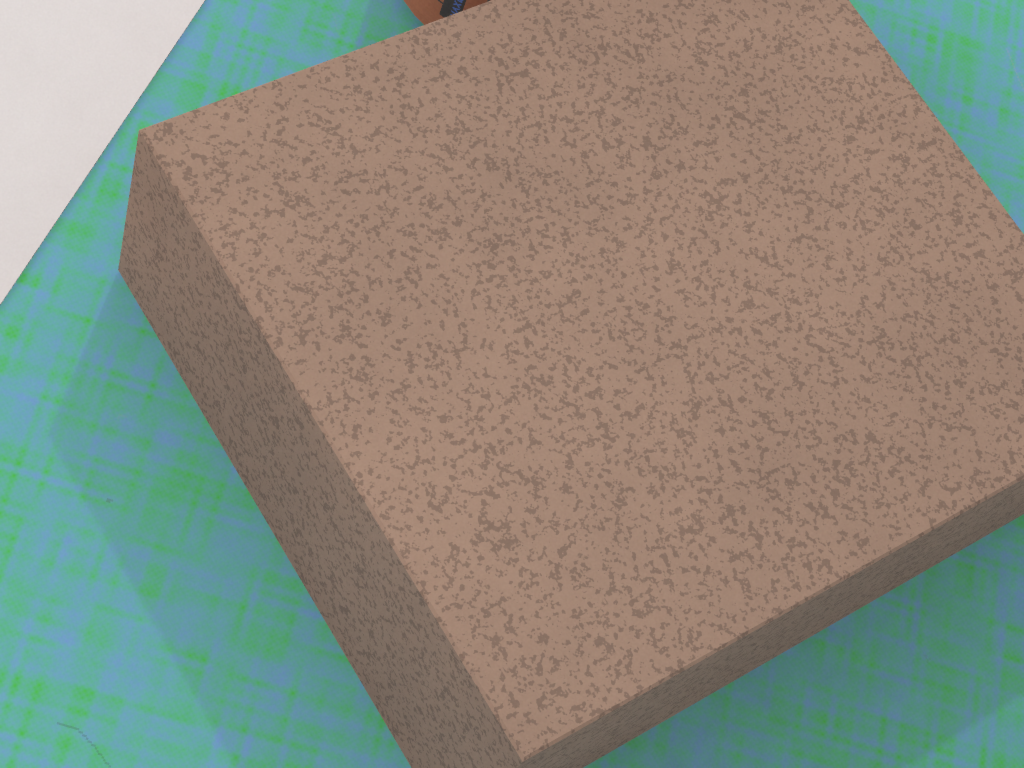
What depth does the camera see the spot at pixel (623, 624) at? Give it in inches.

~20.3 in

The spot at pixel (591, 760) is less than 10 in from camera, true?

nope

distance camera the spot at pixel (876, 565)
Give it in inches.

~21.6 in

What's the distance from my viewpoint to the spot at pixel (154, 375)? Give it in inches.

~23.7 in

